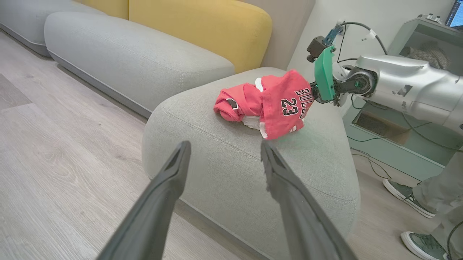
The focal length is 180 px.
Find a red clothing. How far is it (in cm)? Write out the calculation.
Location: (275, 104)
Opposite edges: (227, 120), (311, 94)
Apparent size = √((311 - 227)² + (120 - 94)²) = 88 px
Physical size ≈ 19.3 cm
Depth = focal length · physical size / apparent size = 180 · 19.3 / 88 = 39.5 cm
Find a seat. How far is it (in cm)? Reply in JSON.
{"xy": [224, 187], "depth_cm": 40.0}
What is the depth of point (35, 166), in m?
0.558
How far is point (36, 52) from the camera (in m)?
1.222
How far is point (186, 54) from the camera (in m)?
0.861
